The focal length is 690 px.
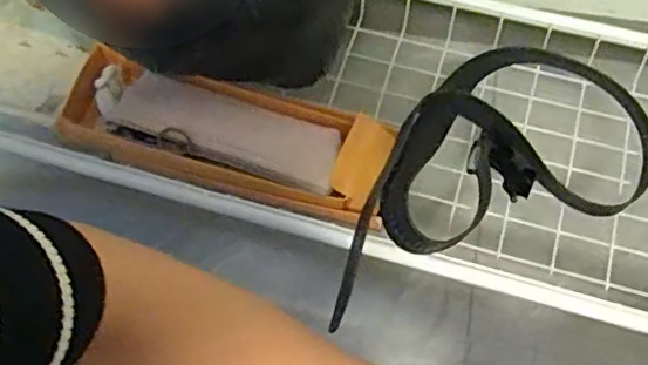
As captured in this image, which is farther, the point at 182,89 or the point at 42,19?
the point at 42,19

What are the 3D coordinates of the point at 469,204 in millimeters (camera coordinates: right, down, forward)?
(141, 22, 668)

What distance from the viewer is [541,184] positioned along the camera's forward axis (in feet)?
2.160

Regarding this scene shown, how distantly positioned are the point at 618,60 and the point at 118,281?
1.907 feet

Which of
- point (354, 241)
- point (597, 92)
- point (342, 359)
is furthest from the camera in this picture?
point (597, 92)

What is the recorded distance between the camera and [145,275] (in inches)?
13.53

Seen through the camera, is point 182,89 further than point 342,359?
Yes

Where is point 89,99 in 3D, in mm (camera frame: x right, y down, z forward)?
(-221, -79, 662)

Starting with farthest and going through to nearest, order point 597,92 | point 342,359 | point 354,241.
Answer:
point 597,92 → point 354,241 → point 342,359

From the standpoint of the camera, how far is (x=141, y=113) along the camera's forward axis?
2.082ft

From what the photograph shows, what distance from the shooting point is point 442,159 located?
68.1 centimetres

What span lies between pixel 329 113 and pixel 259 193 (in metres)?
0.108

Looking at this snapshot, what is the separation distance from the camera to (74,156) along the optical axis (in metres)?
0.665

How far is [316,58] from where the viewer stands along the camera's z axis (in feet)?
2.287

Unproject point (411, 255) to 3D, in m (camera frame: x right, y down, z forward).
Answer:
(0.076, 0.063, 0.598)

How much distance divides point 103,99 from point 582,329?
0.559m

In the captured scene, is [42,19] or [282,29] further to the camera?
[42,19]

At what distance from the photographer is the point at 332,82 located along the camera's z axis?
0.728 metres

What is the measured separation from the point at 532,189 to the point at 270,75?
0.919 ft

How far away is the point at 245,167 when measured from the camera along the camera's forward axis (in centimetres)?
62.5

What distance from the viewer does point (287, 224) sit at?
636 mm

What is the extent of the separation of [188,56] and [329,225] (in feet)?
0.666

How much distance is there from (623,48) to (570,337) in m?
0.318
